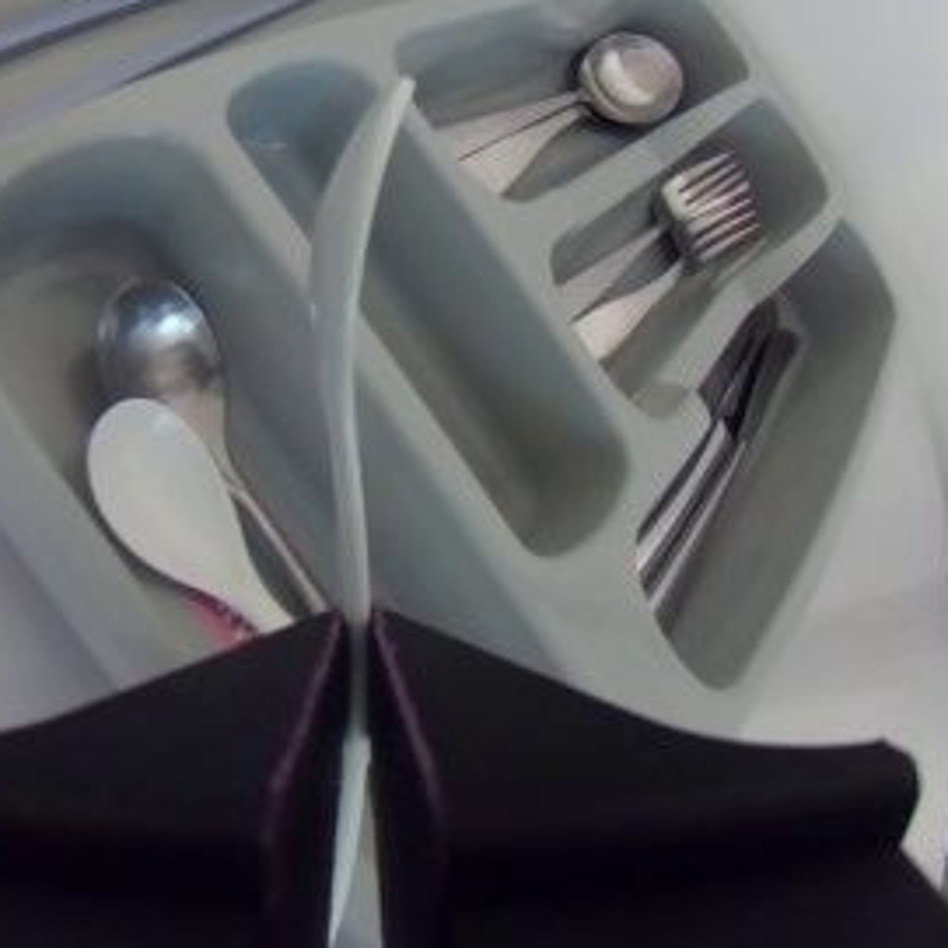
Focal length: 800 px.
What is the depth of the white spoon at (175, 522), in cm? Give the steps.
Real size ≈ 4.5 cm
Endpoints: (115, 404), (217, 604)
Size in the image = √((217 - 115)² + (604 - 404)²) = 225 px
Distance from the camera = focal length · real size / size in the image = 800 · 4.5 / 225 = 16.0 cm
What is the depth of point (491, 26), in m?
0.214
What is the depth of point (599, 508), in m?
0.175
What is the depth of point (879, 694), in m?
0.310
